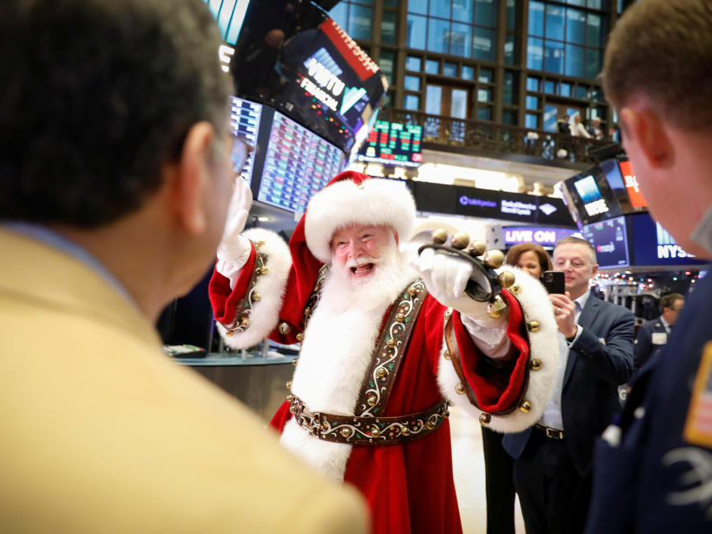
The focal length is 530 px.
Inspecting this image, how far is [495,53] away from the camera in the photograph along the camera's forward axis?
53.4ft

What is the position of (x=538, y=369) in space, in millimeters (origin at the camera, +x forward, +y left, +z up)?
(1493, -520, -291)

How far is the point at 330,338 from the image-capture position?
1.92 metres

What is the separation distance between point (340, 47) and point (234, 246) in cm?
314

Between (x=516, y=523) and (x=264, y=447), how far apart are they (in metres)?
3.58

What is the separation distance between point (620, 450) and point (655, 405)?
6 centimetres

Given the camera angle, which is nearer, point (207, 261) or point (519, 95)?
point (207, 261)

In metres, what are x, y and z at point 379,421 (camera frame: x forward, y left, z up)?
(1.72, -0.08, -0.51)

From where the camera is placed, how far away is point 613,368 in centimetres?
222

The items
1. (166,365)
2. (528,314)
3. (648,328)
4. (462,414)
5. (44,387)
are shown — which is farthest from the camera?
(462,414)

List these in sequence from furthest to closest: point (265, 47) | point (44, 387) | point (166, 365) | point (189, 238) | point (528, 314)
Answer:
point (265, 47)
point (528, 314)
point (189, 238)
point (166, 365)
point (44, 387)

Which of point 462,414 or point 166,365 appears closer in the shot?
point 166,365

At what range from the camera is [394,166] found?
1265 cm

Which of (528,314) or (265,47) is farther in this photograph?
(265,47)

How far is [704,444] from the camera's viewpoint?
512mm

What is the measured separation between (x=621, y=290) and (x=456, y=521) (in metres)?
9.02

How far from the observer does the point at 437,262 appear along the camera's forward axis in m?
1.40

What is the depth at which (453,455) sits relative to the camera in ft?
15.3

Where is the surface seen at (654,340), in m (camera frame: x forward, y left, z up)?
(4.60, -2.62, -0.65)

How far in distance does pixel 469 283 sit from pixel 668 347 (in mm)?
839

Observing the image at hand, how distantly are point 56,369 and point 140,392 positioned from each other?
0.21ft

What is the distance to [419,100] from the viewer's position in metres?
15.7

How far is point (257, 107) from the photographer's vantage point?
4.19 m
